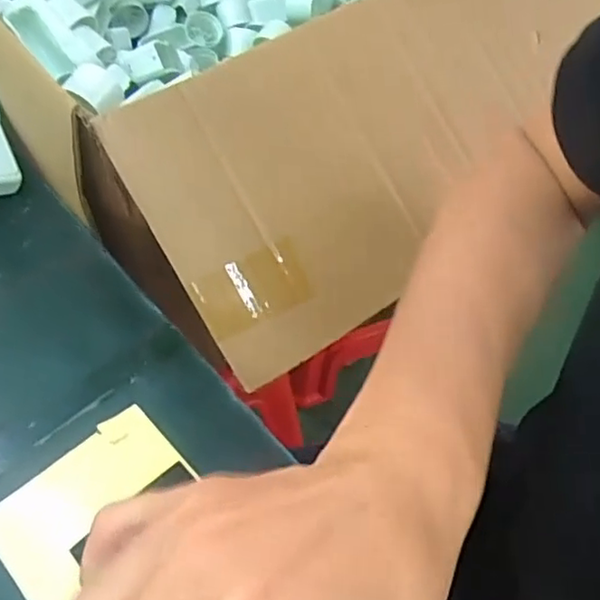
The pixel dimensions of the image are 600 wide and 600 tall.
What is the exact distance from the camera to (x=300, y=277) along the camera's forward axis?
0.442 meters

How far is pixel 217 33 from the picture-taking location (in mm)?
746

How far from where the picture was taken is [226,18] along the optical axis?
0.797 metres

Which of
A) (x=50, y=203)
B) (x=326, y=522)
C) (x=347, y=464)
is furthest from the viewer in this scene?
(x=50, y=203)

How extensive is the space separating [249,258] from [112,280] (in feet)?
0.332

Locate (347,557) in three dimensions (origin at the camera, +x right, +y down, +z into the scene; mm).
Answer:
(15, 79, 198)

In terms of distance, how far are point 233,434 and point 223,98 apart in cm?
22.4

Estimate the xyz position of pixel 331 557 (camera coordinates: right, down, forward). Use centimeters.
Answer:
(1.0, 7.8, 19.5)

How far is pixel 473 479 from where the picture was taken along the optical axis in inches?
9.44

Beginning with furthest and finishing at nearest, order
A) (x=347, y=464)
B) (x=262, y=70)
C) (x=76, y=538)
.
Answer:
(x=262, y=70)
(x=76, y=538)
(x=347, y=464)

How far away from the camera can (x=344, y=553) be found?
19.9cm

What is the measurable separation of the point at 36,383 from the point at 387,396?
0.257 meters

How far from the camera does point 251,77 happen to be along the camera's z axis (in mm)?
444

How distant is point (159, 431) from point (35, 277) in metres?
0.158

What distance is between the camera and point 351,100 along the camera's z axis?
471 mm

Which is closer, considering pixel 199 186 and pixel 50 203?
pixel 199 186

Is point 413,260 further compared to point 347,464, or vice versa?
point 413,260

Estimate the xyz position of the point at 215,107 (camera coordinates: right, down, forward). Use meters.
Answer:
(-0.057, -0.130, 0.431)

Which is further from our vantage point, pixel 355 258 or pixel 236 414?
pixel 355 258

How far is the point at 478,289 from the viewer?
1.031 feet

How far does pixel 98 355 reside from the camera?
0.428m

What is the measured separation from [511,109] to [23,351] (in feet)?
1.347

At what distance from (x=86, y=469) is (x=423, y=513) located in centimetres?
23.1
